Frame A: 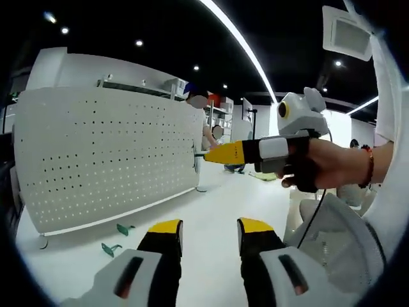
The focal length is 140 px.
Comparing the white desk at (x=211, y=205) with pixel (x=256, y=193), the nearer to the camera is the white desk at (x=211, y=205).
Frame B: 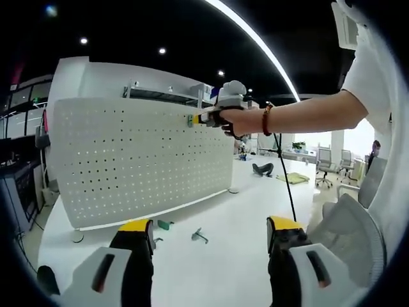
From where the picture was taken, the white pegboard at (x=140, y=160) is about 0.359 m away.
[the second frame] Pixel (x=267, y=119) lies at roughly 0.243 m from the camera.
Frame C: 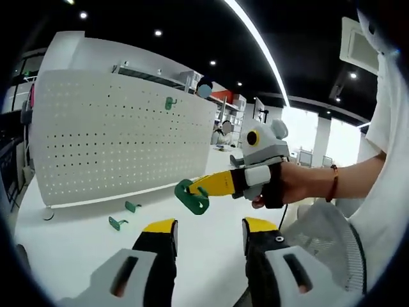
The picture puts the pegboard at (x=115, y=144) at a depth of 0.317 m.
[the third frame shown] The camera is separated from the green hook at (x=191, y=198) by 0.141 m.
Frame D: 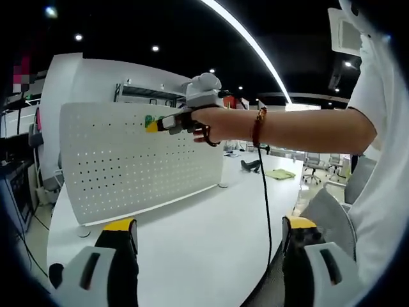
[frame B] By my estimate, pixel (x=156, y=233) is 0.321 m from the camera.
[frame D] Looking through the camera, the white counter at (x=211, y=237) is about 0.342 m away.
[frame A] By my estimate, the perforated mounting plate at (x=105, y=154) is 0.281 m from the camera.
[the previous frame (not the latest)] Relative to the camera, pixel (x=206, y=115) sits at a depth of 0.581 m.
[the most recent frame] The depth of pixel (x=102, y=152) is 0.301 m.
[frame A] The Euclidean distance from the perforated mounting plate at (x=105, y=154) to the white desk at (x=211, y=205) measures 0.397 m.
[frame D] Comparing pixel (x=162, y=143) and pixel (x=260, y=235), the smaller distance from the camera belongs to pixel (x=260, y=235).
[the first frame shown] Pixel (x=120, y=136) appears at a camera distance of 0.313 m.
